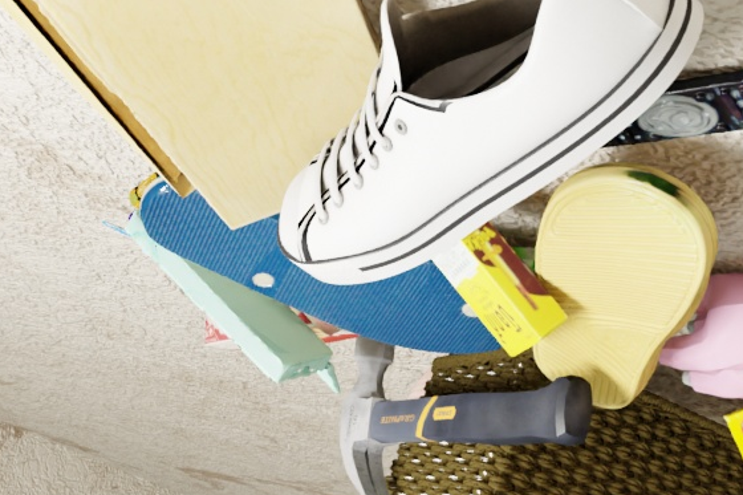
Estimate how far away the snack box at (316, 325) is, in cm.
114.3
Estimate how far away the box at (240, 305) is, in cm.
97.4
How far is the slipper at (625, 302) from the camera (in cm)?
75.6
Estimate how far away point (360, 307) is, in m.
0.82
